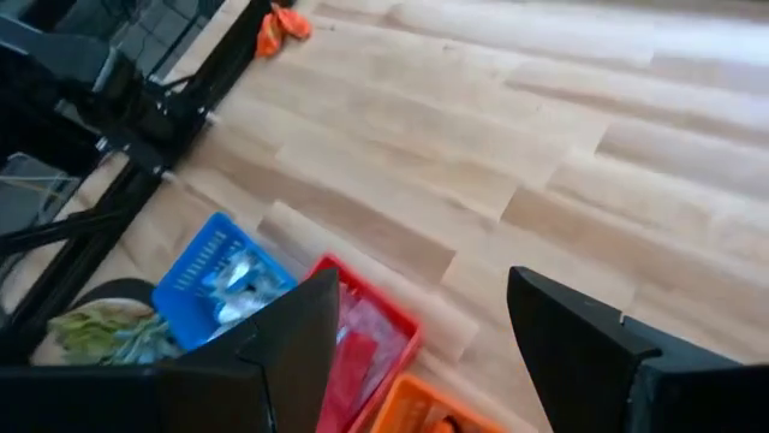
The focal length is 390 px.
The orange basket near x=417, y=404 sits 0.218 m from the gripper's fingertips.
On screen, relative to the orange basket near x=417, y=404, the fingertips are higher.
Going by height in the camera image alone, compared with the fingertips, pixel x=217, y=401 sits lower.
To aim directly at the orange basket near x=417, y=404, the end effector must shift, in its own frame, down.
